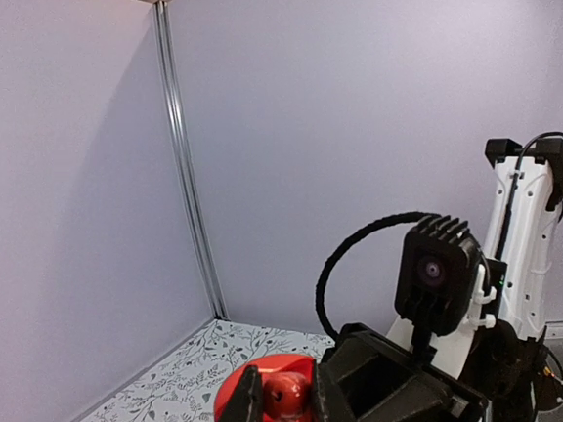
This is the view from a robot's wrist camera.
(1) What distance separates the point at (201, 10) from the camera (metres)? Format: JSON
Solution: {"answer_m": 0.765}
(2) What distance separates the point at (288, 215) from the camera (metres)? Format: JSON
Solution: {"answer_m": 0.791}
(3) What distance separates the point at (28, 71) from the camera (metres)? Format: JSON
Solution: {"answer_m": 0.507}
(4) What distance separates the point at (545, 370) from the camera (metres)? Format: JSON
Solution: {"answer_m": 0.413}
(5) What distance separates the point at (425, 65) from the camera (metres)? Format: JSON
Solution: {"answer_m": 0.565}
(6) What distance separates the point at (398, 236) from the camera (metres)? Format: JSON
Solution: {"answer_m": 0.676}
